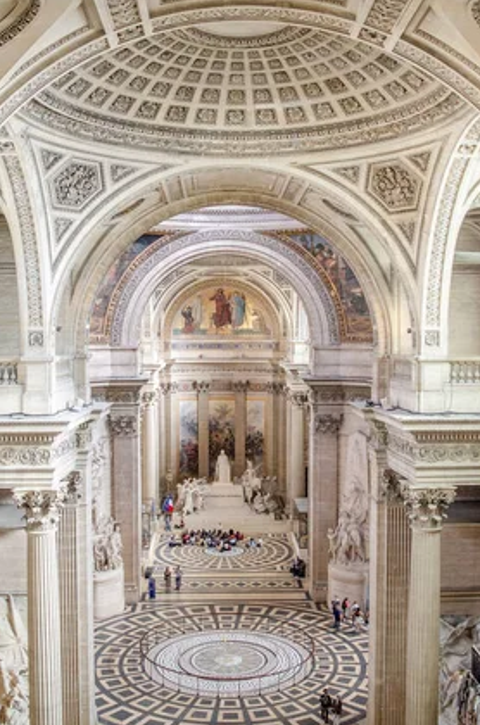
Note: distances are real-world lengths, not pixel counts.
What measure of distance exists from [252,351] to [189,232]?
66.3 ft

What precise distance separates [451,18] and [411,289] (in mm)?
7177

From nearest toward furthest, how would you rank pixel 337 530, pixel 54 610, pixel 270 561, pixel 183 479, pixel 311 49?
pixel 311 49
pixel 54 610
pixel 337 530
pixel 270 561
pixel 183 479

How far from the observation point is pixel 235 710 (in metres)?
20.6

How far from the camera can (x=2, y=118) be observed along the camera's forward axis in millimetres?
9585

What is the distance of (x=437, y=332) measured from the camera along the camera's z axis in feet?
49.7

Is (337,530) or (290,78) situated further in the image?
(337,530)

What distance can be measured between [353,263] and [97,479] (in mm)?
11581

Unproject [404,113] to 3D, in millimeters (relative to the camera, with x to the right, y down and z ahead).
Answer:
(2816, -4263, 13226)

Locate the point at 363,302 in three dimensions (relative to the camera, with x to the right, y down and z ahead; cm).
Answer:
(427, -207, 2694)

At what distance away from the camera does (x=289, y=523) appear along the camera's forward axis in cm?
3884

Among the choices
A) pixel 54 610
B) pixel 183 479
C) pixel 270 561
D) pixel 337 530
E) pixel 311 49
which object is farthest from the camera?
pixel 183 479

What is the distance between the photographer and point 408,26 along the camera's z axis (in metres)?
9.05

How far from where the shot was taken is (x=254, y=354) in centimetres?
4717

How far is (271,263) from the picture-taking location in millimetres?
29328

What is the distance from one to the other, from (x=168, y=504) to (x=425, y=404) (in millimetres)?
28321

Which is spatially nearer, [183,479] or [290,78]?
[290,78]

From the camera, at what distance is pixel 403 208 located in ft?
50.0

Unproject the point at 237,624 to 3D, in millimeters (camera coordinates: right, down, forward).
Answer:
(-89, 8694, 26076)

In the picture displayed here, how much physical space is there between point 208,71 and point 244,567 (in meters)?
23.8

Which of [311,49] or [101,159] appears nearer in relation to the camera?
[311,49]

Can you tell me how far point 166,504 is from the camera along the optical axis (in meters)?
41.4

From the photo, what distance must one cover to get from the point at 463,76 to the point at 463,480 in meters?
7.78
